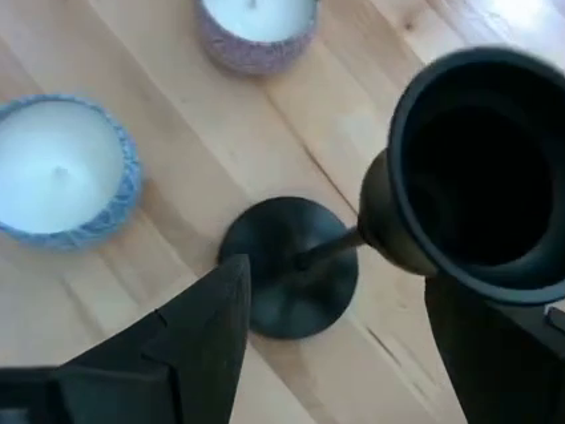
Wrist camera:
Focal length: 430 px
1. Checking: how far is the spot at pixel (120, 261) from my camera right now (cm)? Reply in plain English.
That's 20.3 centimeters.
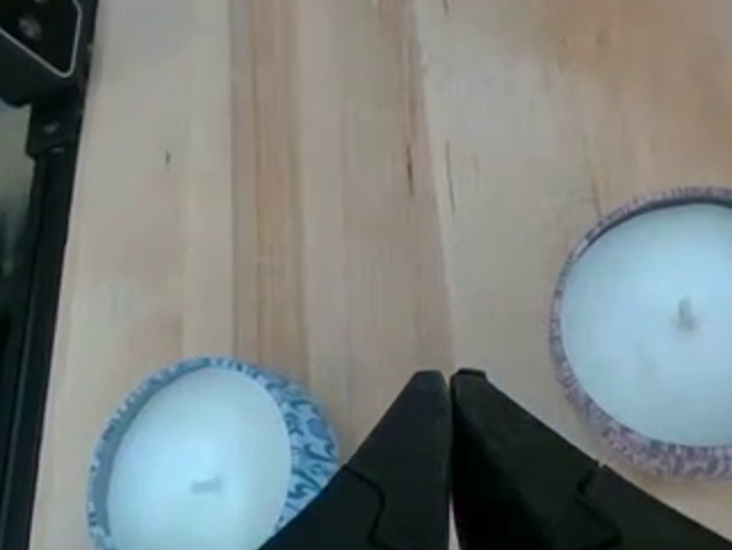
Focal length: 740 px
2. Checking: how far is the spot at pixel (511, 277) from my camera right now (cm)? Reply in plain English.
That's 20.7 centimeters.
